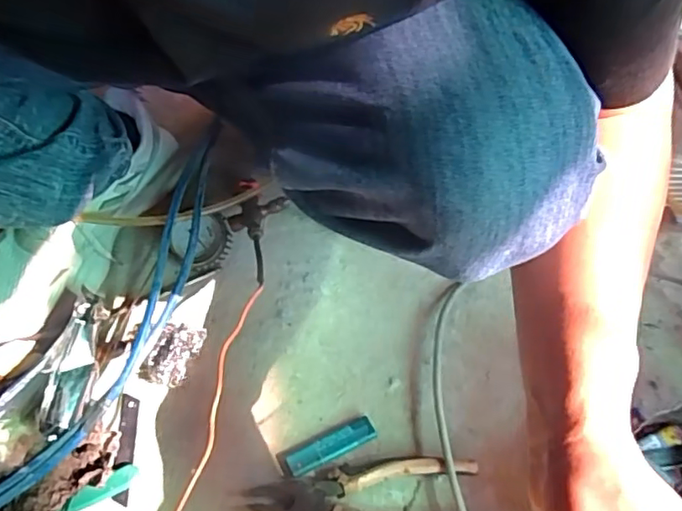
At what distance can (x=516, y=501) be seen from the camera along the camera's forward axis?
20.06 inches

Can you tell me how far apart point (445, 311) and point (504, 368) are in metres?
0.080

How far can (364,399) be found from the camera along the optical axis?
1.816 feet

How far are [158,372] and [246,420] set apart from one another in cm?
9.1

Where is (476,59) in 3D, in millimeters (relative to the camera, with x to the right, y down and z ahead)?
(62, -89, 269)

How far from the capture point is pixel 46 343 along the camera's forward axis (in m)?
0.551

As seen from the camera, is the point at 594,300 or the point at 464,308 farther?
the point at 464,308

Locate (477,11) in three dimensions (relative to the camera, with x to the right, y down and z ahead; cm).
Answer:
(6.6, -11.8, 28.4)

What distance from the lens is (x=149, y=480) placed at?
0.505 meters

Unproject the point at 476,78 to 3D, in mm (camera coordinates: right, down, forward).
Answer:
(61, -80, 266)

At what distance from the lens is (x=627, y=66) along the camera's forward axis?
1.036ft

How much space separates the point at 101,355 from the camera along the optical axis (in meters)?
0.550

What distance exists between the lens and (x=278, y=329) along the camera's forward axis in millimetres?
590

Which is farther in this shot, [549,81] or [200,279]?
[200,279]

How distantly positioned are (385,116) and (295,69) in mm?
69

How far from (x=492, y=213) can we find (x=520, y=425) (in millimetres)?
346

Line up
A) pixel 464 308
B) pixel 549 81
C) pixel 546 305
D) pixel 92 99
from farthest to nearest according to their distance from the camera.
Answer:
pixel 464 308 → pixel 92 99 → pixel 546 305 → pixel 549 81

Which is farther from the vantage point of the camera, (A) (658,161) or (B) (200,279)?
(B) (200,279)

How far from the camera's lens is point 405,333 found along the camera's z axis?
1.951ft

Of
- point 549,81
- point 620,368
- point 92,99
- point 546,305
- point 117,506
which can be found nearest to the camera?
point 549,81

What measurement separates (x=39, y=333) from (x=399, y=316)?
14.01 inches

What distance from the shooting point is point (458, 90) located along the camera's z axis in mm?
266

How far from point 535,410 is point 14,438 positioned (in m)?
0.456
